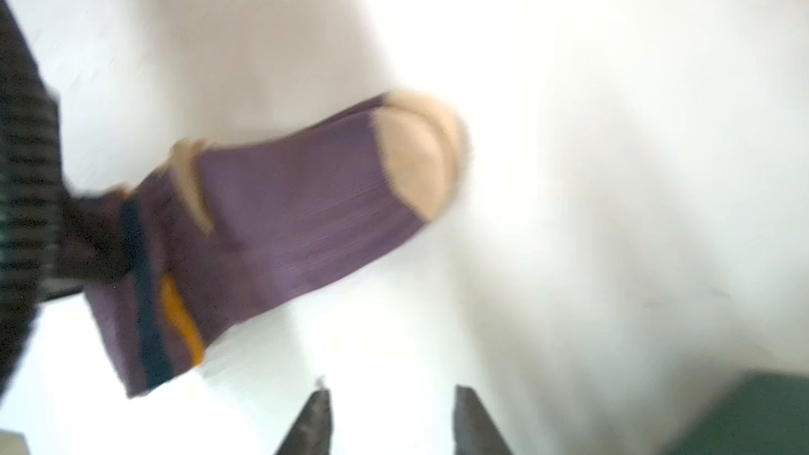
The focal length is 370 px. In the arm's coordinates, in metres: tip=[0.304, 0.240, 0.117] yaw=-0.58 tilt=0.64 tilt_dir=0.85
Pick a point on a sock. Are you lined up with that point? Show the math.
Sock: at (286, 218)
Spot straight below the gripper: (365, 330)
Offset right in the image ≈ -0.048 m
Offset up in the image ≈ 0.063 m
Image right, in the arm's axes = (cos(yaw), sin(yaw)) = (cos(-0.58), sin(-0.58)) = (0.836, -0.548)
Image up, in the arm's axes = (-sin(yaw), cos(yaw)) = (0.548, 0.836)
Move = offset right * image right + offset up * image up = -0.048 * (0.836, -0.548) + 0.063 * (0.548, 0.836) = (-0.006, 0.079) m
New position = tip + move = (0.304, 0.240) + (-0.006, 0.079) = (0.298, 0.319) m
Length of the move = sqrt((-0.006)^2 + 0.079^2) = 0.079 m
Lined up (within 0.02 m)? 0.079 >= 0.02, so no
